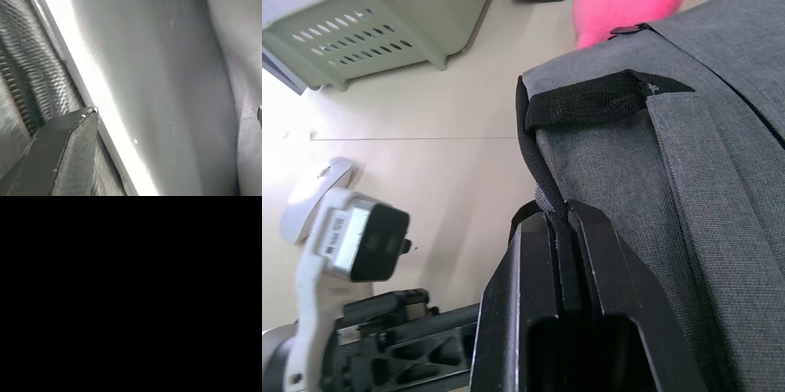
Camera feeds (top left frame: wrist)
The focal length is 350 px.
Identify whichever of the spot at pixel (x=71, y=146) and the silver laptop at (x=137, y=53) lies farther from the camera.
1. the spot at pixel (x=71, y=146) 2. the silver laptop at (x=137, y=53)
2
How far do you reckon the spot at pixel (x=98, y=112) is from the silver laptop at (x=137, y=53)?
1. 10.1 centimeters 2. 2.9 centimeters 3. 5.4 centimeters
2
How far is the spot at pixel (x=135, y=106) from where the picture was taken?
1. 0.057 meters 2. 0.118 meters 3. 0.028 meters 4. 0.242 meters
2
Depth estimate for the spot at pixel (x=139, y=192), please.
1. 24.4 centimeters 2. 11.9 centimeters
2
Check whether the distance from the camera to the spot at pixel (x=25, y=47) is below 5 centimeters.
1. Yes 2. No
2
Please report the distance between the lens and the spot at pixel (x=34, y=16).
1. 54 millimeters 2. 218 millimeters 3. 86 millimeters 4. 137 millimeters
3
